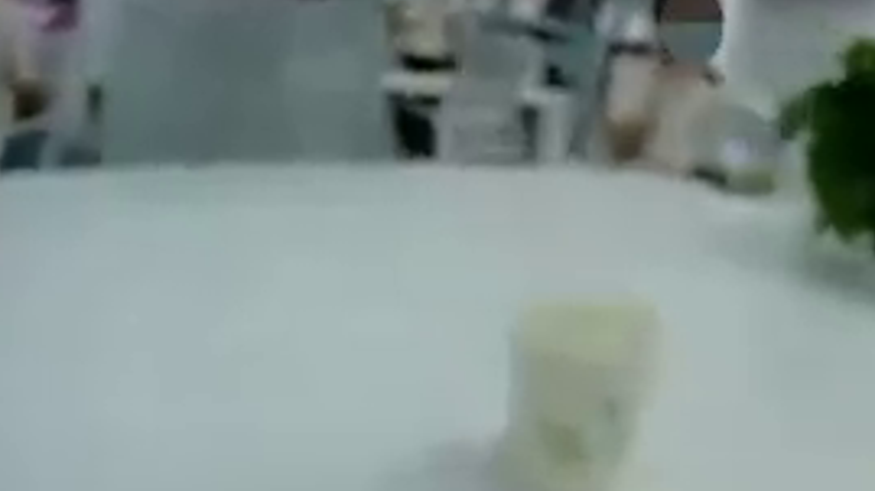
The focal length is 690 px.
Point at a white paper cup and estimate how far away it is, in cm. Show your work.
Location: (583, 356)
Endpoints: (513, 396), (643, 409)
Span in pixels = sqrt((643 - 513)^2 + (409 - 396)^2) = 131 px
Real span ≈ 5.7 cm
Distance = focal length * real span / span in pixels = 690 * 5.7 / 131 = 30.0 cm
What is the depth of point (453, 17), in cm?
411.5
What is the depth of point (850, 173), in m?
0.744
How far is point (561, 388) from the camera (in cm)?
29.7
